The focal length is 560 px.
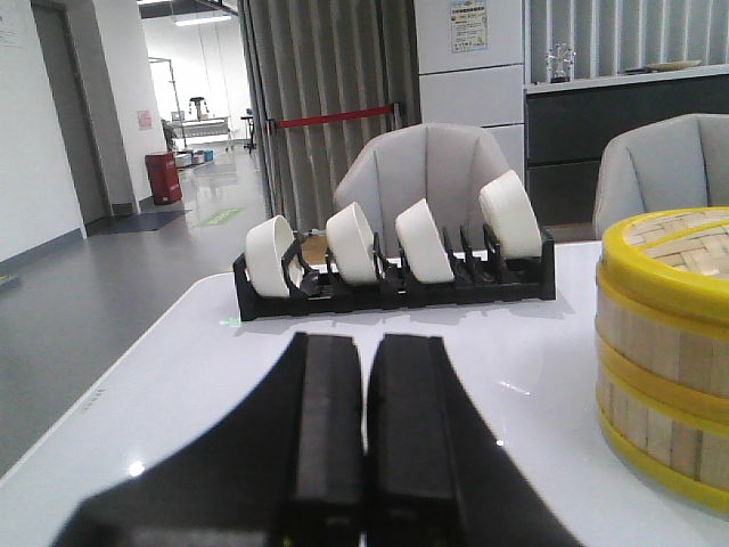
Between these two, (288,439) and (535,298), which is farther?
(535,298)

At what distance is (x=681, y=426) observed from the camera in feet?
1.156

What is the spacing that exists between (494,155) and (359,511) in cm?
143.3

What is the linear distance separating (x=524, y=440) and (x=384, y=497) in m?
0.391

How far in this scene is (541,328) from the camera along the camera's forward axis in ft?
2.032

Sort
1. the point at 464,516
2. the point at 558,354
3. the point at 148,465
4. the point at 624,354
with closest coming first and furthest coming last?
the point at 464,516
the point at 624,354
the point at 148,465
the point at 558,354

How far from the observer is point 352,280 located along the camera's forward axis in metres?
0.730

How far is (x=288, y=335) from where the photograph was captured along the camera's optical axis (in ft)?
2.204

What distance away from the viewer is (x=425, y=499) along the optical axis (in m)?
0.079

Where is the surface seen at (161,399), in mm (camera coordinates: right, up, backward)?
(-201, -149, -553)

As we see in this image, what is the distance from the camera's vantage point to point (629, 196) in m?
1.002

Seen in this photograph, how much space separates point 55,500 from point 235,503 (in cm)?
43.6

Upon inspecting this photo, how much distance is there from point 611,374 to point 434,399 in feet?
1.162

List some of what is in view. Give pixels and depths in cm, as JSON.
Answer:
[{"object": "steamer baskets", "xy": [672, 353], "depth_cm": 34.9}, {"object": "bowl rack", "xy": [394, 267], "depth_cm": 79.6}]

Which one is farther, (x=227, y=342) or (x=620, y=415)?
(x=227, y=342)

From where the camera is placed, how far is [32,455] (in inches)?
19.08

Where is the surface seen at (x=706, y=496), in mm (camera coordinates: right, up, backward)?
(212, -154, -348)

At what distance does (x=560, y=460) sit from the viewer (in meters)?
0.407
